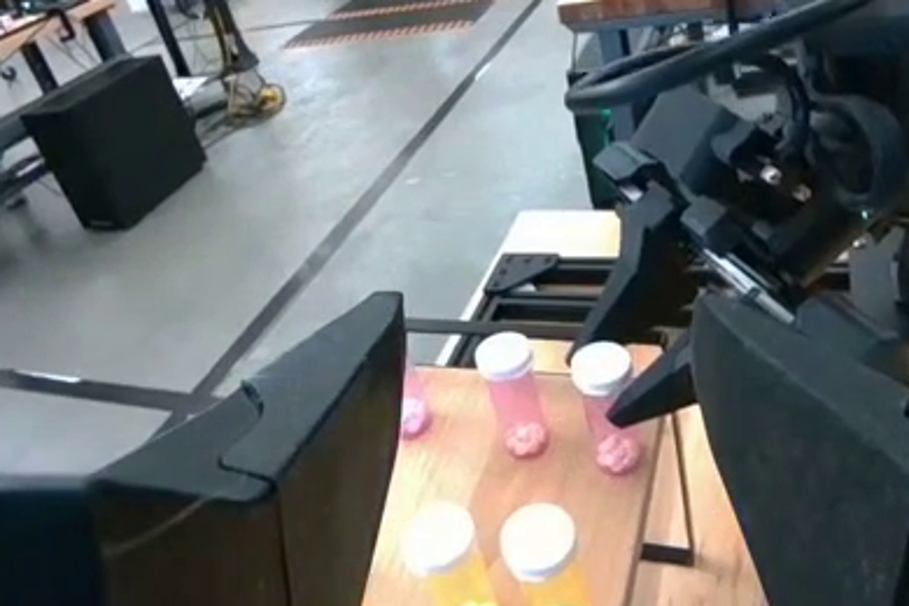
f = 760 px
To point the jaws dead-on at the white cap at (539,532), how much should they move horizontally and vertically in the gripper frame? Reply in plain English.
You'd move 0.5cm right and 14.4cm down.
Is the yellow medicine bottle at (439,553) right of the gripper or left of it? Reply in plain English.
Confirmed: left.
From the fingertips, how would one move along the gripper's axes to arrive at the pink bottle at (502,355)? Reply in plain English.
Roughly 0.7cm left, 13.2cm down and 20.8cm forward.
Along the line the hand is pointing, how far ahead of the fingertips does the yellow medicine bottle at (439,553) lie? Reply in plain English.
It's 11.2cm.
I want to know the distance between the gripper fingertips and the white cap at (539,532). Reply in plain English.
It's 18.2cm.
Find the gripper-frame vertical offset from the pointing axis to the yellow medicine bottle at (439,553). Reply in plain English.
Should be 15.5cm down.
